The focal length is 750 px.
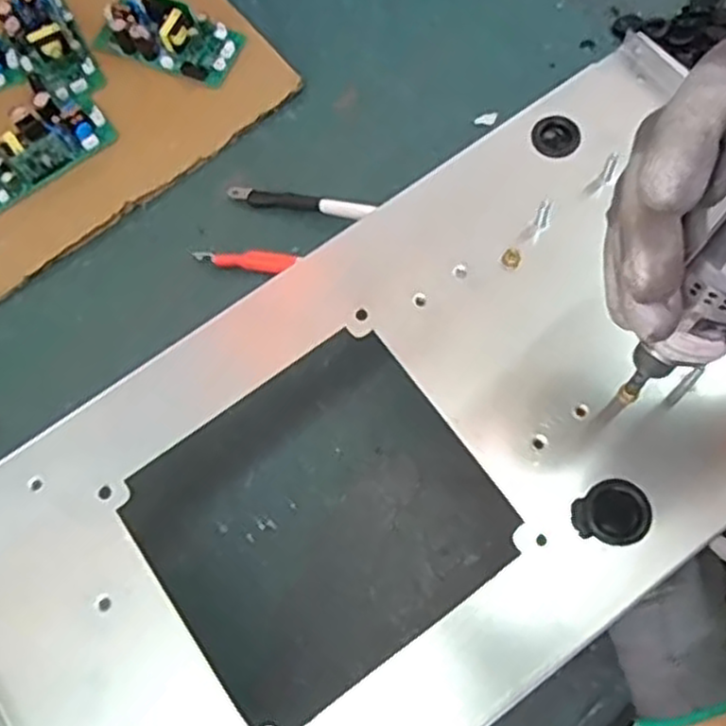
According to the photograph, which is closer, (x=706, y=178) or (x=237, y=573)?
(x=706, y=178)

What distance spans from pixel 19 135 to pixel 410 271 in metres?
0.37

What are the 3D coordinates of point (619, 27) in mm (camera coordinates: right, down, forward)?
(205, -267, 596)

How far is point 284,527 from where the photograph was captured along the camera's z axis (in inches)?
19.69

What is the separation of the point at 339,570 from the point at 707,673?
0.23 metres

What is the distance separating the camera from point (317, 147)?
59.5 cm

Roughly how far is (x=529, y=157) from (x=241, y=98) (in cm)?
29.8

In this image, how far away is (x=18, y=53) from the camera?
0.63m

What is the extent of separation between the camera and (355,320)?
381 millimetres

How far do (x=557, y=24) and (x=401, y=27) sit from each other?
127 millimetres

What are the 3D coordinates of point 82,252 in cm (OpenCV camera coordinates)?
(-21.2, -8.3, 58.6)

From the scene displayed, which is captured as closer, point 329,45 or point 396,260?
point 396,260

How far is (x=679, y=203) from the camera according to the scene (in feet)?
0.65

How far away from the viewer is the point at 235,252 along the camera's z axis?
564mm

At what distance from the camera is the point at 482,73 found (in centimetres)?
60.5

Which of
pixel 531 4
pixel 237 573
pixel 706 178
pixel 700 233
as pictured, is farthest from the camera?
pixel 531 4

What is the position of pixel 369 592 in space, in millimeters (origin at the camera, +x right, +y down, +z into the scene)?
(4, 147, 482)

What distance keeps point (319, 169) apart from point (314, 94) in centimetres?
7.4

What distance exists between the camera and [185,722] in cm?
34.1

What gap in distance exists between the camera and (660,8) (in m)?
0.60

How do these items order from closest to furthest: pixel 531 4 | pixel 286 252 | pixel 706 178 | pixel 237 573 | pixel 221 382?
pixel 706 178 → pixel 221 382 → pixel 237 573 → pixel 286 252 → pixel 531 4

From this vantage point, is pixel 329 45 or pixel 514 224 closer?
pixel 514 224

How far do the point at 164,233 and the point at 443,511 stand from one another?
297mm
